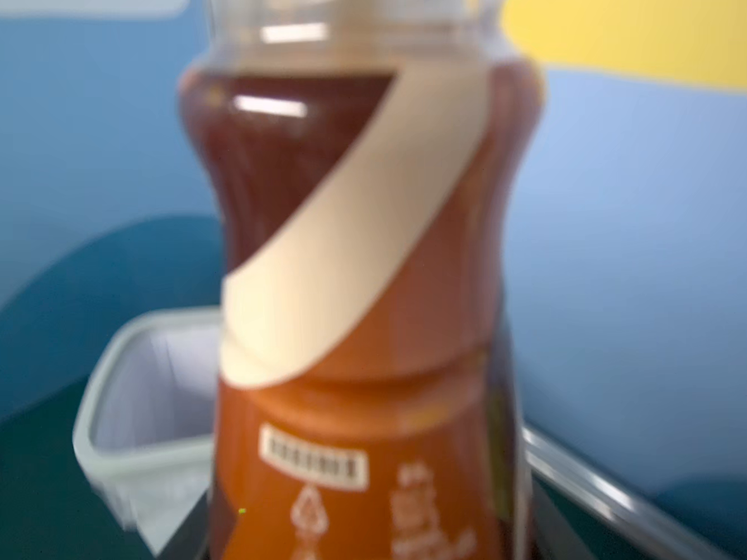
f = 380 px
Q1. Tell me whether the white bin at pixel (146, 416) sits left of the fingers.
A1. Yes.

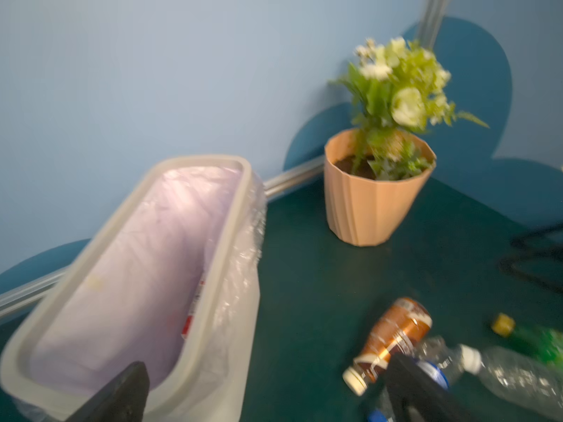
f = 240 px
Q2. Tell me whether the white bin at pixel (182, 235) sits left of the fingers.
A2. Yes.

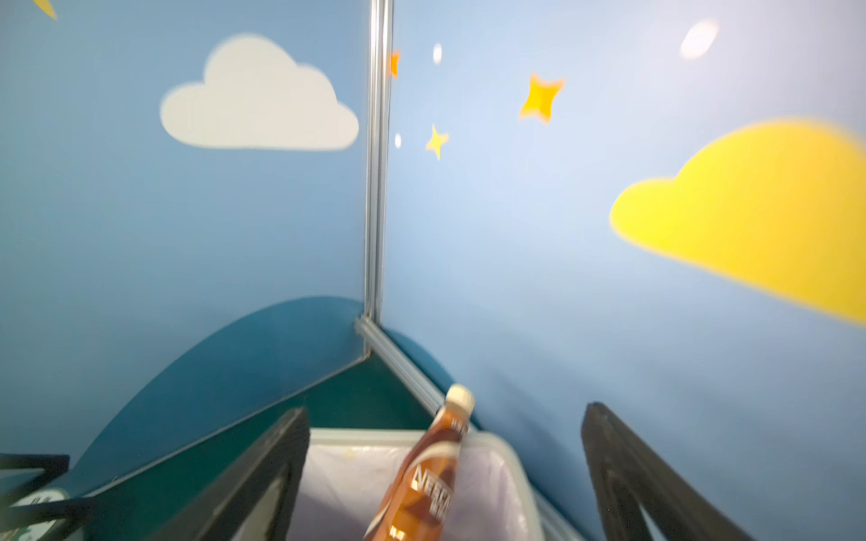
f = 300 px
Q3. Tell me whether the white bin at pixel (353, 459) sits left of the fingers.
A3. Yes.

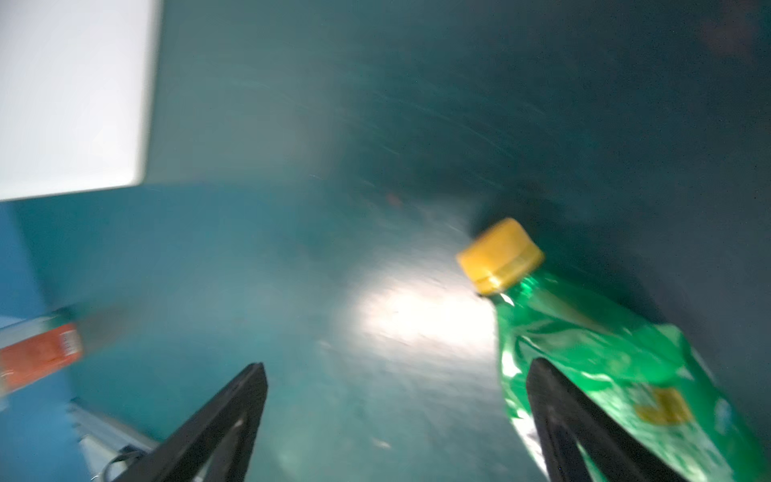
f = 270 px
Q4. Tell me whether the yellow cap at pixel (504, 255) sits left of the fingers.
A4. No.

